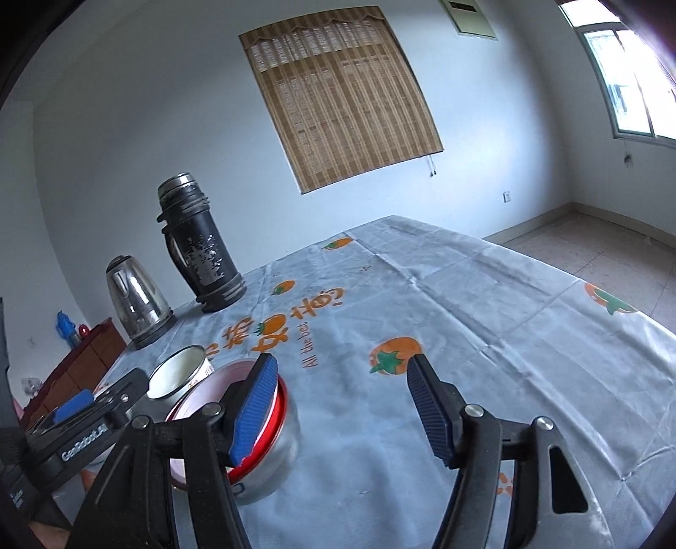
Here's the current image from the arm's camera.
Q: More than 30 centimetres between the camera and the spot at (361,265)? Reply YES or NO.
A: YES.
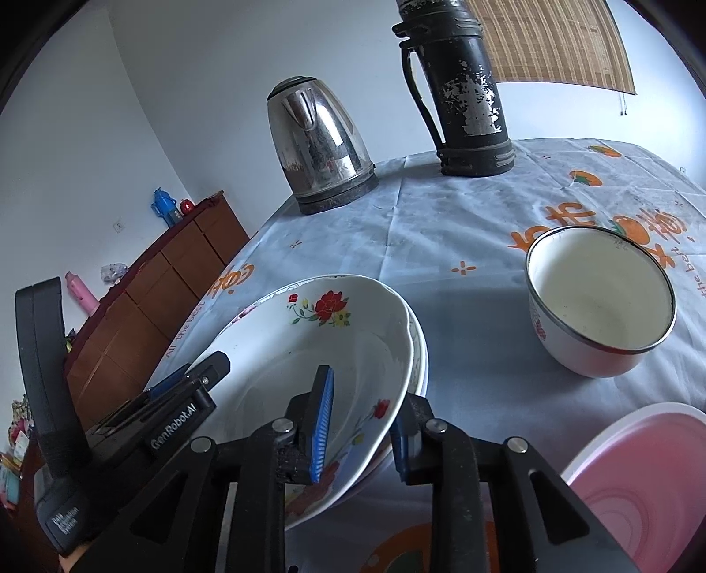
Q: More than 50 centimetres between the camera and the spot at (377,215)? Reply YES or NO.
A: NO.
